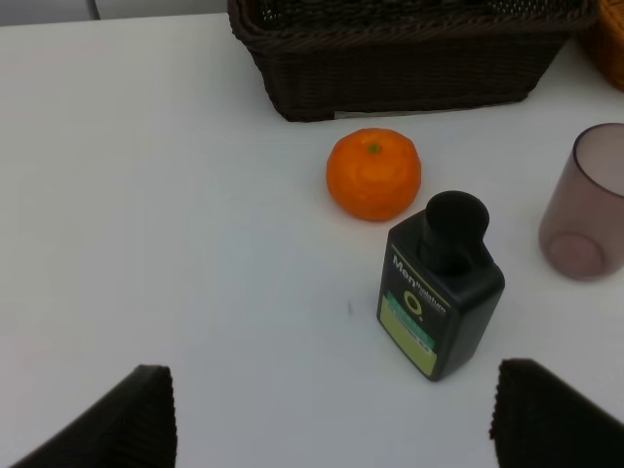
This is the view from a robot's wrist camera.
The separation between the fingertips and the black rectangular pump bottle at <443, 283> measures 20.2 cm.
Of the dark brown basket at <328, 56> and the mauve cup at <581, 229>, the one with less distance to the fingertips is the mauve cup.
